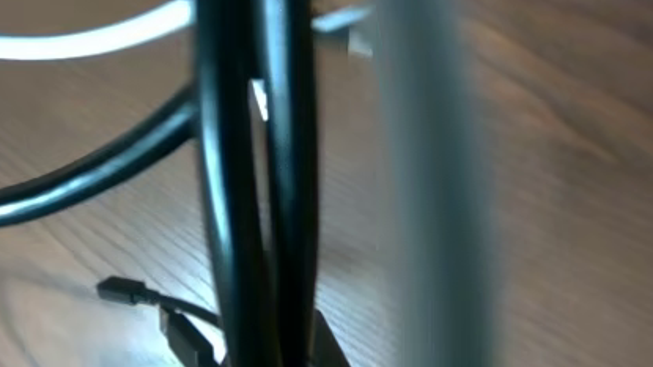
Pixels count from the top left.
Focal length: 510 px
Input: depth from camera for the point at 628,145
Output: 23.0 cm
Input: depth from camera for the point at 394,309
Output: 24.8 cm
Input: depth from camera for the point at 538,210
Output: 23.6 cm
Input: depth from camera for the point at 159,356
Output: 27.2 cm
